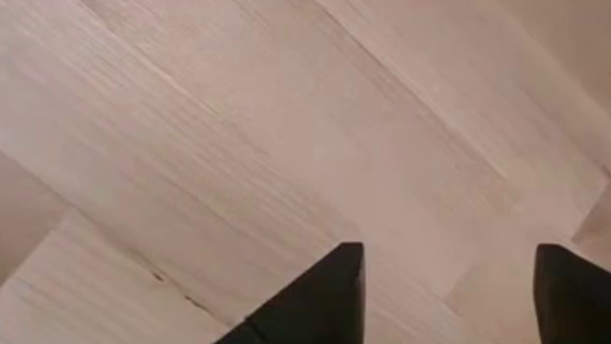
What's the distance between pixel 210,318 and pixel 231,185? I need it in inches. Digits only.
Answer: 1.6
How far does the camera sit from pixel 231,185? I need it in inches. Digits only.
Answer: 7.2
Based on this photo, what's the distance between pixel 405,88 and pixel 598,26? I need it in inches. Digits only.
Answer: 3.1
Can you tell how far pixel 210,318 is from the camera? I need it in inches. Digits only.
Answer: 7.2
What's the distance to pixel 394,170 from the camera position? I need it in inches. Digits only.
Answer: 7.5
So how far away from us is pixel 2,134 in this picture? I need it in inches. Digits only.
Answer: 6.9
